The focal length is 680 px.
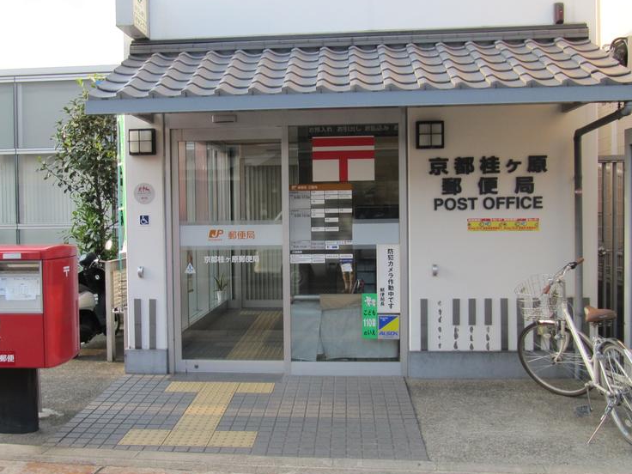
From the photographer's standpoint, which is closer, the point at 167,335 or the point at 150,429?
the point at 150,429

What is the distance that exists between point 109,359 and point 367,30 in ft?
15.8

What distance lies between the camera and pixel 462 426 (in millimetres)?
5845

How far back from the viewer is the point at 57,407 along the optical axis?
20.9 ft

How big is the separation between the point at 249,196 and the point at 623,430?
412 cm

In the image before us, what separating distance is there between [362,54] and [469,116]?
1260 mm

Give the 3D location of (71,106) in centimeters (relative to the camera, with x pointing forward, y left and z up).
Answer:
(1134, 413, 220)

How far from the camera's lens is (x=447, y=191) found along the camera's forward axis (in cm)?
709

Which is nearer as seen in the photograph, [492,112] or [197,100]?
[197,100]

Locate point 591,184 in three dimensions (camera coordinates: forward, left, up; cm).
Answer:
(713, -280, 54)

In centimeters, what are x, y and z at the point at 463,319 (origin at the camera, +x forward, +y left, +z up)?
(714, -152, -85)

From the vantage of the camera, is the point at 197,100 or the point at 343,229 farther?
the point at 343,229

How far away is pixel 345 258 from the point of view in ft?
23.9

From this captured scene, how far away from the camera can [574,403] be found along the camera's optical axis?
6458mm

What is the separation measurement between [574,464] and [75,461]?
374 centimetres

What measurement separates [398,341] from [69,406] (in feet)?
11.1

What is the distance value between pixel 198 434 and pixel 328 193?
9.42ft

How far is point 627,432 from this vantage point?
18.1ft

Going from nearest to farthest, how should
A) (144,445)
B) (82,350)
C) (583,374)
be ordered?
(144,445) < (583,374) < (82,350)

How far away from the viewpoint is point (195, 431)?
18.7ft

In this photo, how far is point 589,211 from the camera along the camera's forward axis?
715 centimetres

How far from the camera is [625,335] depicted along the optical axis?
632cm

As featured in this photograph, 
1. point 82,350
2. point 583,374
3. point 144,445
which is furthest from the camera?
point 82,350
